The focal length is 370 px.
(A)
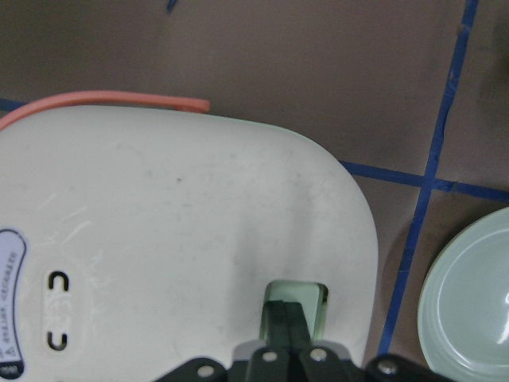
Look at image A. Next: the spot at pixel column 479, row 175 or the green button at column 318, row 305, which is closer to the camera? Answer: In the comparison between the spot at pixel column 479, row 175 and the green button at column 318, row 305, the closer to the camera is the green button at column 318, row 305.
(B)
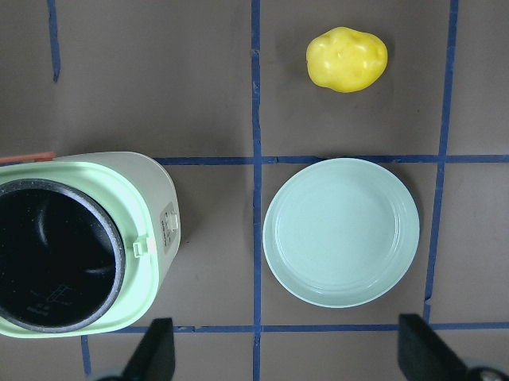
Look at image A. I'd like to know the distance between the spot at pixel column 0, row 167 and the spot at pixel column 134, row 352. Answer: Measured in 3D, the distance from the spot at pixel column 0, row 167 to the spot at pixel column 134, row 352 is 3.5 inches.
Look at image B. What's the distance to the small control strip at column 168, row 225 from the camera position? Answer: The distance between the lens and the small control strip at column 168, row 225 is 15.2 inches.
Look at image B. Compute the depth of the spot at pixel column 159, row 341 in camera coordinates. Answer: The camera is separated from the spot at pixel column 159, row 341 by 5.0 inches.
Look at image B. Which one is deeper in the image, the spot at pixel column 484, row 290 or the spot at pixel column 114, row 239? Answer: Depth comparison of the spot at pixel column 114, row 239 and the spot at pixel column 484, row 290: the farther is the spot at pixel column 484, row 290.
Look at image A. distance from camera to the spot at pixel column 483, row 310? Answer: Along the camera's viewing axis, the spot at pixel column 483, row 310 is 13.4 inches out.
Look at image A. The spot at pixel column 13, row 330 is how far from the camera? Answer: From the lens, the spot at pixel column 13, row 330 is about 5.7 inches away.
